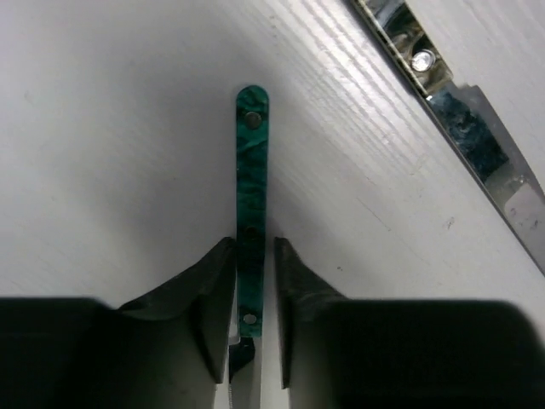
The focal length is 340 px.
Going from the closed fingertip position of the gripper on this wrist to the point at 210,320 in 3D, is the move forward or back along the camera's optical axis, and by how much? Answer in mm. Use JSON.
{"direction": "back", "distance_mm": 51}

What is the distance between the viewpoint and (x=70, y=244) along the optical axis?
6.00 inches

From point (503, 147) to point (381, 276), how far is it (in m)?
0.074

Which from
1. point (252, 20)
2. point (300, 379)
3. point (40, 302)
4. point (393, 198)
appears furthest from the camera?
point (393, 198)

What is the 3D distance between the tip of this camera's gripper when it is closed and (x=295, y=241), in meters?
0.018

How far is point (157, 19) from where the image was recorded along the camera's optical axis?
11.5cm

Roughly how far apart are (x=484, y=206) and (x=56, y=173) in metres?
0.183

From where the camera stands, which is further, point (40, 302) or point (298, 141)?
point (298, 141)

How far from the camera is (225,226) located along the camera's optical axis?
148 mm

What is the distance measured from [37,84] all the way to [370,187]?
13.6 cm

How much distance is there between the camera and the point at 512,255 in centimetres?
15.2

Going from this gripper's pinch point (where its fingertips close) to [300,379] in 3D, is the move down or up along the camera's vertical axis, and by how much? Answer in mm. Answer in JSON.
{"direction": "down", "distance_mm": 18}

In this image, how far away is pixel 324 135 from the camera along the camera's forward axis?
131mm

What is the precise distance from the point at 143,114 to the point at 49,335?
110mm

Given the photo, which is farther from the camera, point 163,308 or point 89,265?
point 89,265

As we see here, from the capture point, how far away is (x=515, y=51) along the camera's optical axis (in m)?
0.118

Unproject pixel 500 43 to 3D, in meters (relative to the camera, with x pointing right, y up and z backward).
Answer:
(0.083, 0.058, -0.117)

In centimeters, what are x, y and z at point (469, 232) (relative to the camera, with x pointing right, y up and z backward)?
(9.1, -1.1, -14.8)

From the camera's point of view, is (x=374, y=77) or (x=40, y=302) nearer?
(x=40, y=302)

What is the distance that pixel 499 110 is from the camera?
0.127 meters

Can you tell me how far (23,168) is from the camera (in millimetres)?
138

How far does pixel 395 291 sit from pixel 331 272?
0.034 m

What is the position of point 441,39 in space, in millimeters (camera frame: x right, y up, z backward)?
(62, 60, -117)

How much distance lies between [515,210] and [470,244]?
0.075 feet

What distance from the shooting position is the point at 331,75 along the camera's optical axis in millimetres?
122

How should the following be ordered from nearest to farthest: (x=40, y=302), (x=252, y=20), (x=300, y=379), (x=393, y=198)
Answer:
(x=40, y=302), (x=300, y=379), (x=252, y=20), (x=393, y=198)

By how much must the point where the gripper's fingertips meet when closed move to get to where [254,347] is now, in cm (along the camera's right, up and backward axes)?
(-0.1, -5.4, -1.9)
